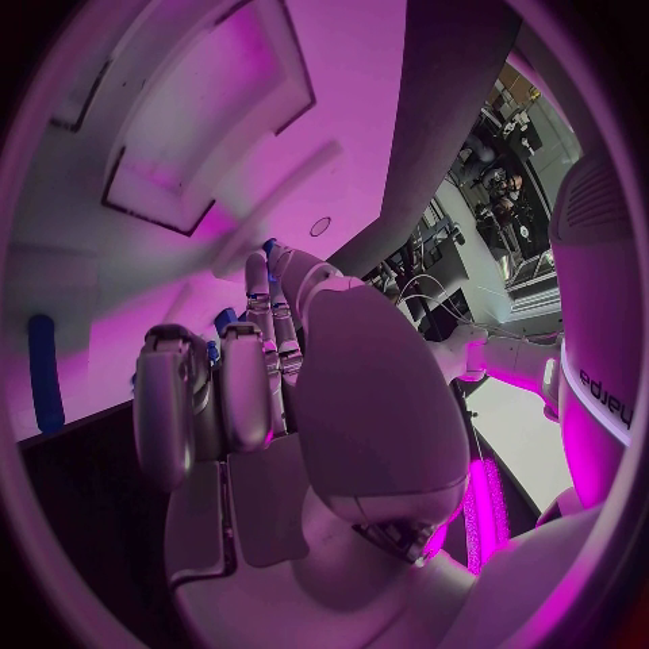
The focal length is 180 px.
Taking depth into account, what's the distance between pixel (308, 210) and pixel (450, 208) (metres)? Tell me briefly.
Around 3.229m.

From where this photo was taken, how far away is pixel (308, 210) (metres)? Tell me briefly.
The camera is 0.129m from pixel (308, 210).

I'd like the distance from the camera to pixel (387, 231). Report lengths in metres. Tell me briefly.
I'd say 0.338m.

Which is farther out, pixel (371, 166) or pixel (450, 208)? Tell me briefly.
Pixel (450, 208), I'd say.

Is pixel (239, 177) less than 0.16m from the camera? Answer yes or no.
Yes.

